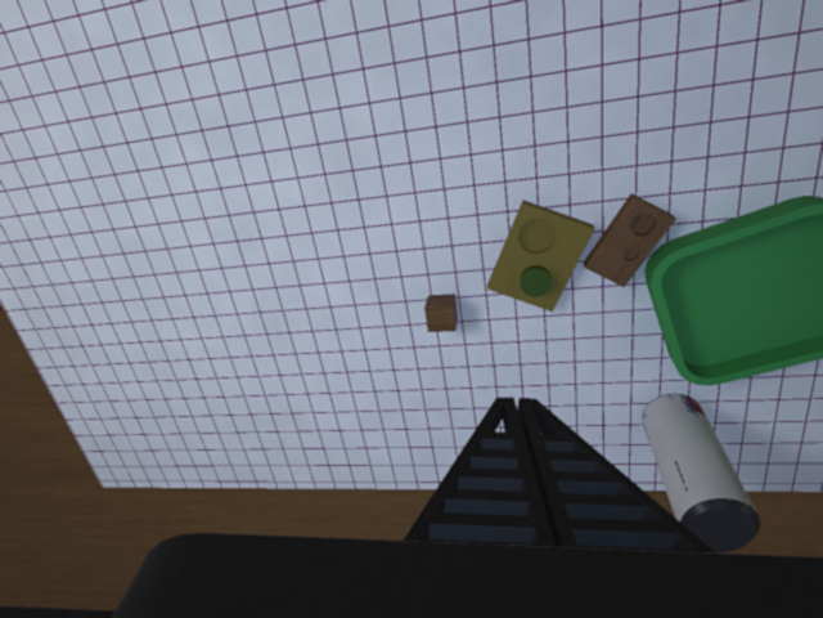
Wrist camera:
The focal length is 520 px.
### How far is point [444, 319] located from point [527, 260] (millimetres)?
88

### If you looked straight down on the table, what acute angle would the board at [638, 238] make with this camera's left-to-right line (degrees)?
65

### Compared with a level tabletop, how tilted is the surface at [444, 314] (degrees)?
0

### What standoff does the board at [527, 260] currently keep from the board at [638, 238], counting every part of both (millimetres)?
7

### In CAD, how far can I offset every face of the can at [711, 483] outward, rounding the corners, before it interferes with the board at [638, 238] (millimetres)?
121

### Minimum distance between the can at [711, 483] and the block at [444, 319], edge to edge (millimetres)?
195

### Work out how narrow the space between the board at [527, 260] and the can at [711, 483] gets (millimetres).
134

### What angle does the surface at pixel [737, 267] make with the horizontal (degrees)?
0

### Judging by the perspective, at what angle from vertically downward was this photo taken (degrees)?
29

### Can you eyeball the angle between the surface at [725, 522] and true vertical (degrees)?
90

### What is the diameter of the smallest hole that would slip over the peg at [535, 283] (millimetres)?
26

